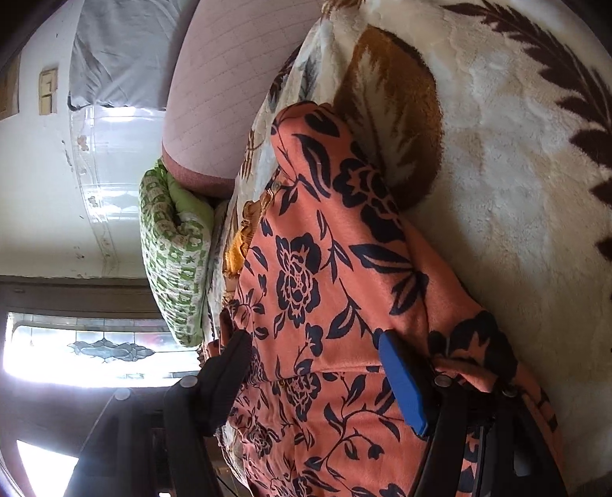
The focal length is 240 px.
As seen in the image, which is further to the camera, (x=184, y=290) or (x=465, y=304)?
(x=184, y=290)

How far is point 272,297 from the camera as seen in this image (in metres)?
0.247

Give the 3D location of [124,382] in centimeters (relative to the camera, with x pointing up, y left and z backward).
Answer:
(-64.7, 93.0, -83.5)

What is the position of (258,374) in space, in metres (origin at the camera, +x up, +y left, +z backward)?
(-0.154, 0.060, -0.268)

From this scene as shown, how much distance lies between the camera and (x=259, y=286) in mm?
280

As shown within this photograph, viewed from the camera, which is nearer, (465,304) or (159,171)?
(465,304)

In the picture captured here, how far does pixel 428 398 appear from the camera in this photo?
2.56 inches

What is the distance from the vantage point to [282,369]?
215mm

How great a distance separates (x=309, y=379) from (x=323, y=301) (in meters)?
0.081

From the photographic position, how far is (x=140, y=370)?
91.4cm

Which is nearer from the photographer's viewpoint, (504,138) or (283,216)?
(504,138)

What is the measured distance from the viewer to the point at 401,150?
0.435 ft

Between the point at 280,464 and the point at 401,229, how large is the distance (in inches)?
11.95

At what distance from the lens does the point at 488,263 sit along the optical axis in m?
0.087

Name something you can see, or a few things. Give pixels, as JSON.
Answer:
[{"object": "bright window", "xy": [91, 345]}]

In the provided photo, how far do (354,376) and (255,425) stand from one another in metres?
0.262

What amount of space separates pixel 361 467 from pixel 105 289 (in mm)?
1507

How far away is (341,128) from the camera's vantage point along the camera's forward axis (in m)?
0.135
